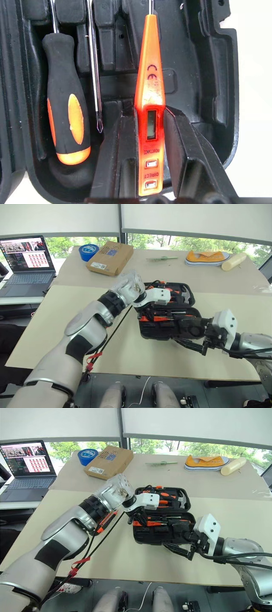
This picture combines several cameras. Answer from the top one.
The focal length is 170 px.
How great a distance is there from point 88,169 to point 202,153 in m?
0.078

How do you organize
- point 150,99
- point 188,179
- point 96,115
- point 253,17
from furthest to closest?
point 253,17 → point 96,115 → point 150,99 → point 188,179

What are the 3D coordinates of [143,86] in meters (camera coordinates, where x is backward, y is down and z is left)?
(-0.092, -0.009, -0.004)

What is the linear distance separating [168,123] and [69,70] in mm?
68

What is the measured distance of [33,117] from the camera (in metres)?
0.099

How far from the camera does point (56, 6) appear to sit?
10.3cm

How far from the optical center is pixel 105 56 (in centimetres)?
11.1

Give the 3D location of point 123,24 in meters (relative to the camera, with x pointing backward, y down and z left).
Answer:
(-0.115, -0.054, 0.008)

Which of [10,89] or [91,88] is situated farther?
[91,88]

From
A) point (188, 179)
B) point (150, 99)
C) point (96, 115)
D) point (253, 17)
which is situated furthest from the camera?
point (253, 17)

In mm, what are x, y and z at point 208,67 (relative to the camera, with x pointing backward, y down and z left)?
(-125, -27, -54)

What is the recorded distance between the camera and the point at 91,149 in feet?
0.377

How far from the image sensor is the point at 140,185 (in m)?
0.098

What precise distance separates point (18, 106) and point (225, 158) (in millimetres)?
139

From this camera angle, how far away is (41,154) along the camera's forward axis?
0.332 feet

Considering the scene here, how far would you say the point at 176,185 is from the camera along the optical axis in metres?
0.068

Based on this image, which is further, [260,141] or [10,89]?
[260,141]

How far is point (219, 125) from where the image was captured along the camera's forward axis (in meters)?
0.127

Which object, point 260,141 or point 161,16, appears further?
point 260,141

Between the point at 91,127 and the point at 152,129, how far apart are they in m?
0.046

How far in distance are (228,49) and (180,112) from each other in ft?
0.228

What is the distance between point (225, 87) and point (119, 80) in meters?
0.078

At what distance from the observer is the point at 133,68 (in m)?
0.117
